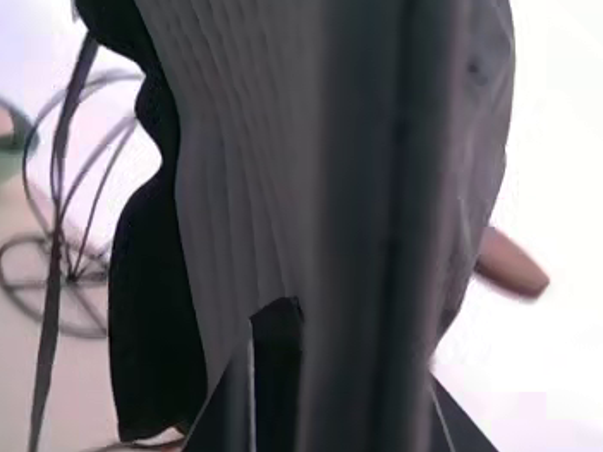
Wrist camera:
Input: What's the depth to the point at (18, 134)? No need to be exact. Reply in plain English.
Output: The distance from the camera to the point at (18, 134) comes out to 25 inches.
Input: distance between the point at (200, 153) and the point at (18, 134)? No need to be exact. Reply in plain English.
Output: The point at (200, 153) and the point at (18, 134) sit about 23 inches from each other.
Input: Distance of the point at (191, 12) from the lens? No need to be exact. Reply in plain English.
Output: From the viewpoint of this photo, the point at (191, 12) is 5 inches away.
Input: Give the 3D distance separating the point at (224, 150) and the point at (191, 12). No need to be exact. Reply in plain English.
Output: The segment joining the point at (224, 150) and the point at (191, 12) has a length of 1 inch.
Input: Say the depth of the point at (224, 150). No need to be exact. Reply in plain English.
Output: From the lens, the point at (224, 150) is about 5 inches away.
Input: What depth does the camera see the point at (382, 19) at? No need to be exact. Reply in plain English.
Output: Relative to the camera, the point at (382, 19) sits at a depth of 3 inches.
